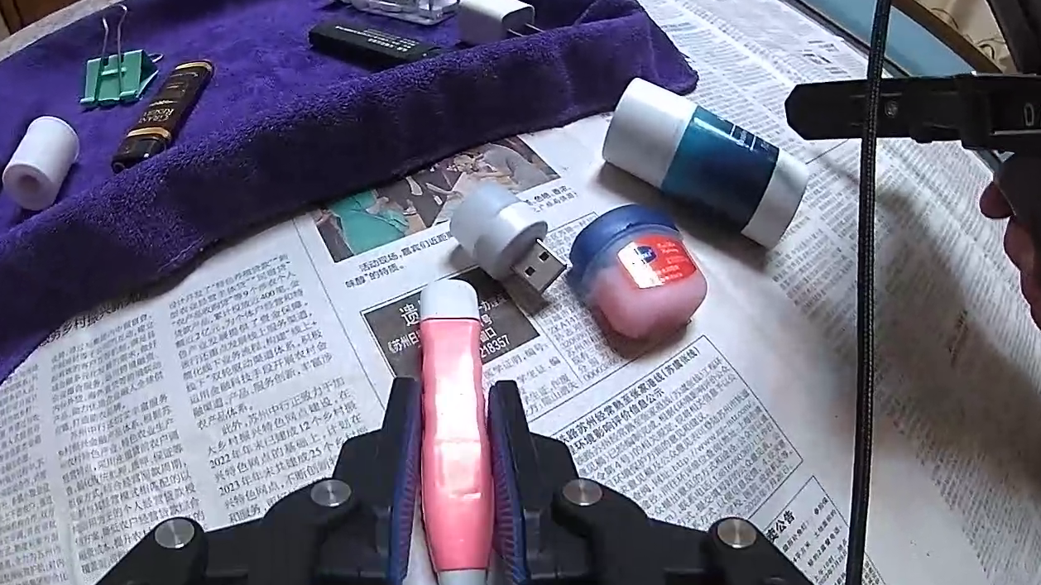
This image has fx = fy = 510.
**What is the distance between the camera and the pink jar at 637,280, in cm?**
13.5cm

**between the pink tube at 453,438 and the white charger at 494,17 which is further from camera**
the white charger

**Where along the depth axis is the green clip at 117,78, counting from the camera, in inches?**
8.3in

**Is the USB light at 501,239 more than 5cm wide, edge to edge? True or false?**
false

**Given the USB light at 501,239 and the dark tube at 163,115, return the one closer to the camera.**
the USB light

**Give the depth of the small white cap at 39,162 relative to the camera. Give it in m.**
0.154m

